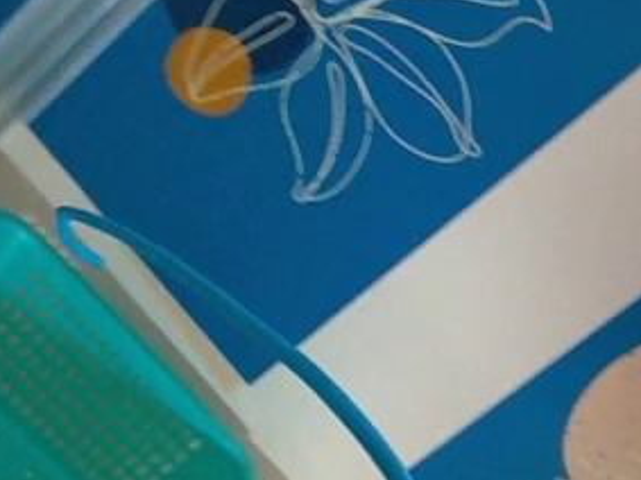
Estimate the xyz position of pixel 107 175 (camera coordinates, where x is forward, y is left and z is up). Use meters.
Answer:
(0.687, 0.152, 0.045)

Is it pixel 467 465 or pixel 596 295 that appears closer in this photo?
pixel 596 295

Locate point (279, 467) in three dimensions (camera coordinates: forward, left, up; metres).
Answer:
(0.686, 0.031, -0.175)

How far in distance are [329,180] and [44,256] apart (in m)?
0.201

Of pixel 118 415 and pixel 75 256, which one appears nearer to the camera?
pixel 118 415

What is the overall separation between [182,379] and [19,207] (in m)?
0.180

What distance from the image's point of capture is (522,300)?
618mm

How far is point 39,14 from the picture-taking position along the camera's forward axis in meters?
0.645

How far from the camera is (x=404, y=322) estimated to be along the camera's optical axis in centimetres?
64.3

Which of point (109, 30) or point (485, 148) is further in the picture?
point (109, 30)

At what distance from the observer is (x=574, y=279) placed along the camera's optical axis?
60.7cm

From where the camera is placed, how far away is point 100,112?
0.681 meters

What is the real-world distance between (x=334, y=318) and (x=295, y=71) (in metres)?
0.176

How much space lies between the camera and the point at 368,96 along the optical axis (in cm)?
62.8

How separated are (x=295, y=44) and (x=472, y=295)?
0.213 meters

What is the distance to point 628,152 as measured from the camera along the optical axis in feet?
1.921

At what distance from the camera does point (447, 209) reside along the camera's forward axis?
2.047ft
